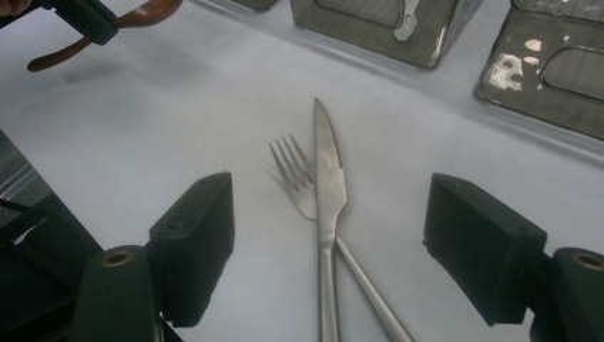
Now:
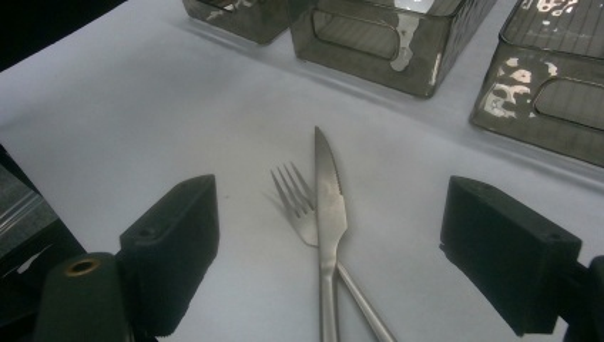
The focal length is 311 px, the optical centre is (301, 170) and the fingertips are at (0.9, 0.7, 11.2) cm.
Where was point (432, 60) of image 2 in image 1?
[437, 30]
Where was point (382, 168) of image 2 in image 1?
[382, 142]
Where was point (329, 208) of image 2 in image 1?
[328, 182]
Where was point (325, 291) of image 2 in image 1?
[323, 264]
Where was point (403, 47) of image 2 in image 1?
[408, 14]
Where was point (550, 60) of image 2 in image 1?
[563, 27]
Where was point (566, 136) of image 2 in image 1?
[573, 109]
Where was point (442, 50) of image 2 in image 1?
[448, 18]
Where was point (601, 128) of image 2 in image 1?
out of view
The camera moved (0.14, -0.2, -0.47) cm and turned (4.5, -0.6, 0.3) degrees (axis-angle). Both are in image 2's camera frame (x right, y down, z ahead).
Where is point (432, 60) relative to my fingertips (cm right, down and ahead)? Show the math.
Match in image 1: (437, 30)
Lens distortion: small
Without the rotation = (437, 30) rotated by (-4.5, 0.6, -0.3) degrees = (436, 57)
Parallax in x = 436 - 432 = 4 px, too small to triangulate
Depth by eye ~ 23.7 cm
Right of the camera ~ 10.1 cm
Down from the camera ~ -8.5 cm
Offset = (right, down, depth) - fingertips = (10.1, -8.5, 23.7) - (0.9, 0.7, 11.2) = (9.2, -9.2, 12.5) cm
Would closing now pinch that exact spot? no
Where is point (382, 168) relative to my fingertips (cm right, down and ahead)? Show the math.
Match in image 1: (382, 142)
Lens distortion: small
Without the rotation = (382, 142) rotated by (-4.5, 0.6, -0.3) degrees = (385, 166)
Parallax in x = 385 - 382 = 3 px, too small to triangulate
Depth by eye ~ 23.9 cm
Right of the camera = (x - centre x) * depth / focal length = (382 - 301) * 23.9 / 311 = 6.2 cm
Down from the camera = (y - centre y) * depth / focal length = (168 - 170) * 23.9 / 311 = -0.2 cm
Offset = (right, down, depth) - fingertips = (6.2, -0.2, 23.9) - (0.9, 0.7, 11.2) = (5.3, -0.9, 12.7) cm
Would closing now pinch that exact spot? no
